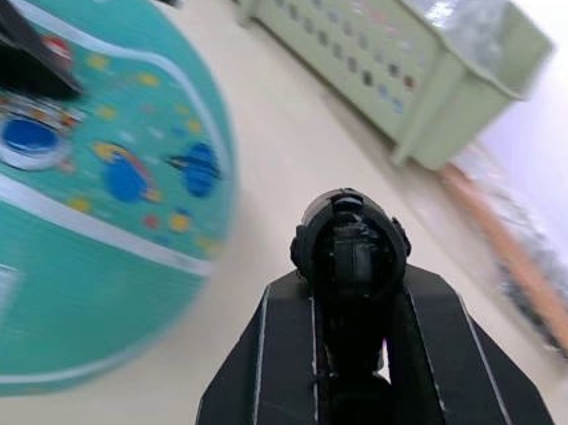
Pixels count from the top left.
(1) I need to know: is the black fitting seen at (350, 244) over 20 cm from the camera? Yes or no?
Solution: No
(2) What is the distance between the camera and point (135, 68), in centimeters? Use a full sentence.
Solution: In camera coordinates, point (135, 68) has a depth of 17.4 cm.
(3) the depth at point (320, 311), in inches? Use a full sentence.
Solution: The depth of point (320, 311) is 3.1 in.
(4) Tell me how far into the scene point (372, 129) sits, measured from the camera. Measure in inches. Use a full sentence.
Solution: Point (372, 129) lies at roughly 19.5 in from the camera.
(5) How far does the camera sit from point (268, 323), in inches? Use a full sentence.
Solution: Point (268, 323) has a depth from the camera of 2.9 in.
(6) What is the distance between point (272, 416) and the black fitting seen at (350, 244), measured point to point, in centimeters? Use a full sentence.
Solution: The distance from point (272, 416) to the black fitting seen at (350, 244) is 3.4 cm.
